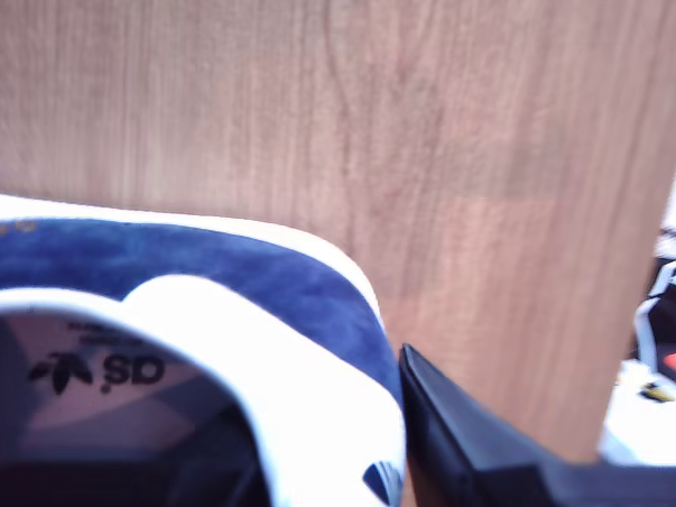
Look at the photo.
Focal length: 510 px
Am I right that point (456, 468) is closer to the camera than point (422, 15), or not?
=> Yes.
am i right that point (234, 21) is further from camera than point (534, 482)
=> Yes.
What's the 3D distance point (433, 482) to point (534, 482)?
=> 0.044 meters.
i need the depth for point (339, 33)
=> 0.156 meters.
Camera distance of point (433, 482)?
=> 0.099 meters.
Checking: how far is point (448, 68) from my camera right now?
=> 0.158 meters.
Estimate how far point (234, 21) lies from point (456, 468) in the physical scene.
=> 0.136 meters.
